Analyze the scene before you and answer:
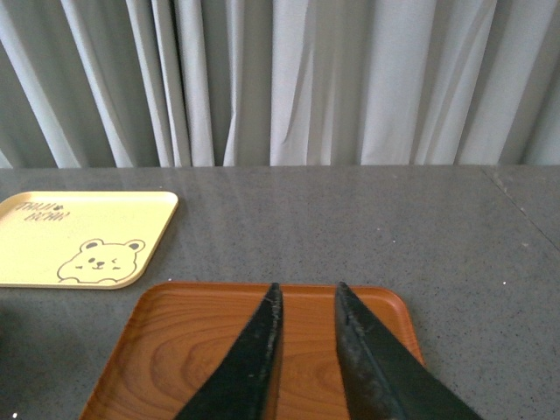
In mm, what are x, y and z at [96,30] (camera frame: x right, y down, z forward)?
(-311, -312, 585)

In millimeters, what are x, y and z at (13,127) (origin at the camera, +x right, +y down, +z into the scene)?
(-548, -179, 709)

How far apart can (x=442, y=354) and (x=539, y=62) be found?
1.751 feet

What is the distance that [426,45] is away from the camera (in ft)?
1.844

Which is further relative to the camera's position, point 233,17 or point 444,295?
point 233,17

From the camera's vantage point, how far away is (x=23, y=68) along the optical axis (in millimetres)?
607

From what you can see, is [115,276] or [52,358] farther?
[115,276]

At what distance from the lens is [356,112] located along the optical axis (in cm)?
66.6

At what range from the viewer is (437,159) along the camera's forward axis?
687 mm

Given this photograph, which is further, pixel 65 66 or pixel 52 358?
pixel 65 66

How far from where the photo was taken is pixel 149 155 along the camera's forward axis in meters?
0.742

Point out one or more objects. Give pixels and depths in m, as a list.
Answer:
- wooden tray [211, 351]: 0.352 m

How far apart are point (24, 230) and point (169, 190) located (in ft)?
0.752

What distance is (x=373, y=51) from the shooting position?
59.6 cm

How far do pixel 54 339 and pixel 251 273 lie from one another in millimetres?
229

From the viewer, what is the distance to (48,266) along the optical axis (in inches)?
18.37

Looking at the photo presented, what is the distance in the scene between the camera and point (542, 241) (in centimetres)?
49.6

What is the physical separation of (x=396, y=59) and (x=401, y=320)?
43.3 cm
